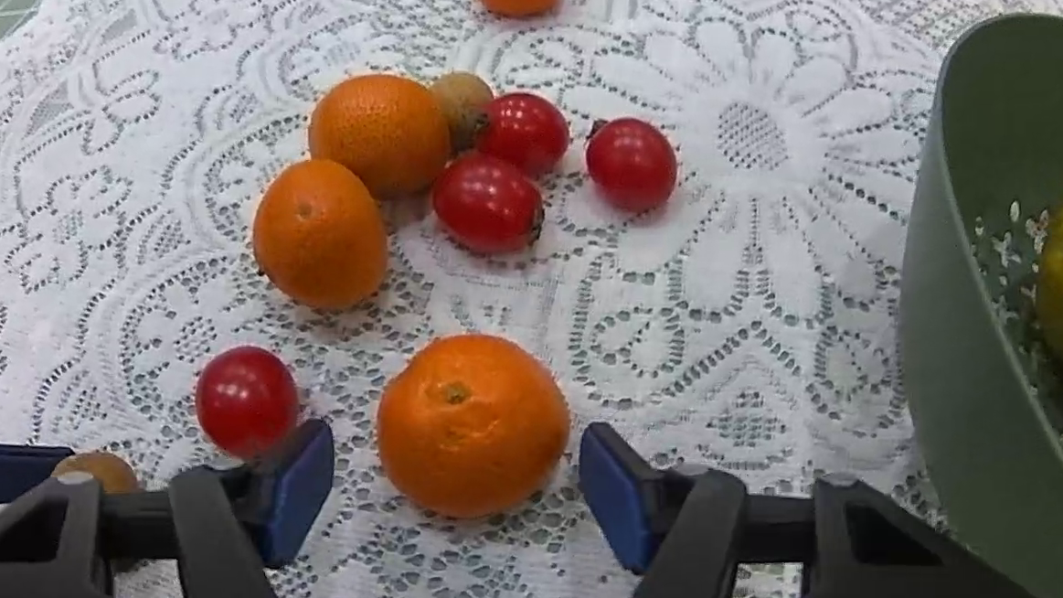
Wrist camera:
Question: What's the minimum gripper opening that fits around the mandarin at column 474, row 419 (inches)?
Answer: 1.7 in

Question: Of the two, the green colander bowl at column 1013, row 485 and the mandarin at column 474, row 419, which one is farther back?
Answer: the mandarin

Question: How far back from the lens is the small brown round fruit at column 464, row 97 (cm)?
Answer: 23.4 cm

